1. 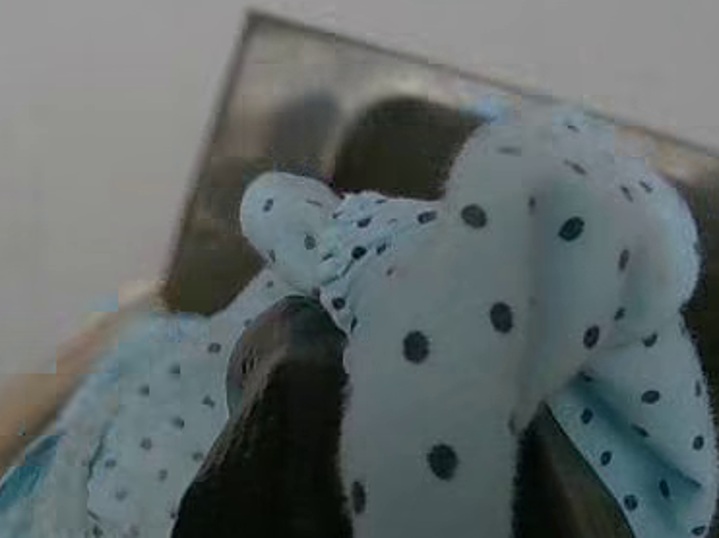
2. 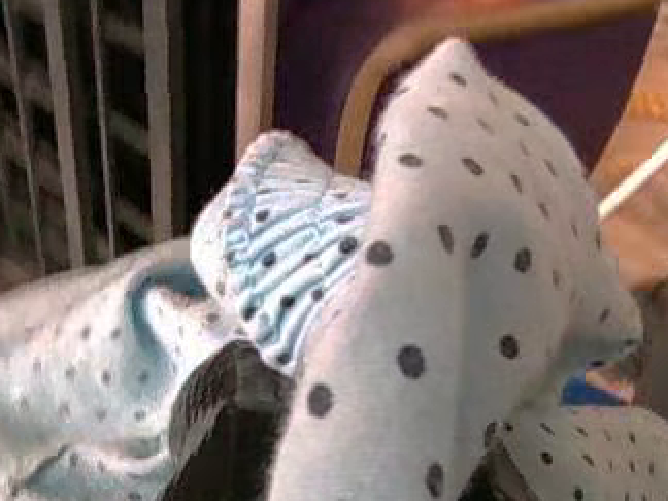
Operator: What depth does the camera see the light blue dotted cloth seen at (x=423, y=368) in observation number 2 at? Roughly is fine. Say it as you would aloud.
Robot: Six centimetres
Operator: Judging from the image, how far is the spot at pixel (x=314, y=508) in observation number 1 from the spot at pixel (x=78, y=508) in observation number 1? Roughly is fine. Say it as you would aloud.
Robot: Nine centimetres
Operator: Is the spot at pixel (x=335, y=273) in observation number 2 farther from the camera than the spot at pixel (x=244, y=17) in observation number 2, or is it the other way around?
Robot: The spot at pixel (x=244, y=17) in observation number 2
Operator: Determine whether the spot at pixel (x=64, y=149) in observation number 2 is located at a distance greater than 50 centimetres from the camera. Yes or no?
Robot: Yes
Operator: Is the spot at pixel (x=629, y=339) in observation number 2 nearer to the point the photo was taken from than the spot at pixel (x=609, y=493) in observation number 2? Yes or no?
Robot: Yes
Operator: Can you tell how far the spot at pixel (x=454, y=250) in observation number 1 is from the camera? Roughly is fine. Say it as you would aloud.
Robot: Six centimetres
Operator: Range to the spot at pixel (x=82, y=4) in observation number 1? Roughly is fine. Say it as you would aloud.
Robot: Forty-nine centimetres
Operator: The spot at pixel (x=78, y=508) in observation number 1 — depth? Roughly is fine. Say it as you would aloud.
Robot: Thirteen centimetres
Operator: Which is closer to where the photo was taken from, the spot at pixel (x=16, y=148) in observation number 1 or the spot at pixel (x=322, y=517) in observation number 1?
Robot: The spot at pixel (x=322, y=517) in observation number 1
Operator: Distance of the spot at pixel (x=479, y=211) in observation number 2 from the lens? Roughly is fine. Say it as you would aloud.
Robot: Seven centimetres
